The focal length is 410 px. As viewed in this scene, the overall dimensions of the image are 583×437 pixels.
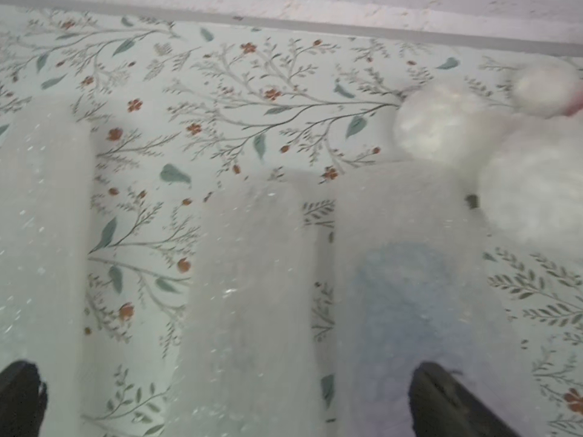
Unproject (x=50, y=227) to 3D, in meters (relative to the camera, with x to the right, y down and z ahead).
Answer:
(-0.168, 0.007, 0.262)

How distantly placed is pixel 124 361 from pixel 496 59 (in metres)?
0.464

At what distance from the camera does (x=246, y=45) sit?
0.456 metres

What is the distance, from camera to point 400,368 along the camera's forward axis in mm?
239

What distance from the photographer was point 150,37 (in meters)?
0.456

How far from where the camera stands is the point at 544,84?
40.5 cm

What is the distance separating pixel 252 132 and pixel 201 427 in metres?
0.253

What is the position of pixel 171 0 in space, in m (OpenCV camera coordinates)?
(-0.164, -0.278, 0.505)

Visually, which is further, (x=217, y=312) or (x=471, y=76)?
(x=471, y=76)

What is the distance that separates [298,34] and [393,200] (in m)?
0.259

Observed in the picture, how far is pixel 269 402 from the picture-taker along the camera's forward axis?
221mm

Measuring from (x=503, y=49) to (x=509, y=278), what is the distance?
0.282 metres

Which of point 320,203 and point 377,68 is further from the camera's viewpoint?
point 377,68

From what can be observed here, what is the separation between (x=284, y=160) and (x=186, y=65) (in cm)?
16.8

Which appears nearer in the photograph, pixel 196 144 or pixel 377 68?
pixel 196 144

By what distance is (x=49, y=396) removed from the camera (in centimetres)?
22.5

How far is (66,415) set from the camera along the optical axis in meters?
0.232

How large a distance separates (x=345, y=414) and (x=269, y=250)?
93 mm

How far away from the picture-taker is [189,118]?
400mm

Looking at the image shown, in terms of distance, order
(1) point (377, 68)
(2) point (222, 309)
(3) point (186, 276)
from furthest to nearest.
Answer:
(1) point (377, 68) → (3) point (186, 276) → (2) point (222, 309)

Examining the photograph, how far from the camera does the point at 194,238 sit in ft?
1.119

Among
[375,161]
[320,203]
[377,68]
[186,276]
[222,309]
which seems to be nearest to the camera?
[222,309]

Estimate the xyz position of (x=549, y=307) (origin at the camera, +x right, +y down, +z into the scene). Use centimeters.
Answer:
(18.0, 5.6, 33.8)
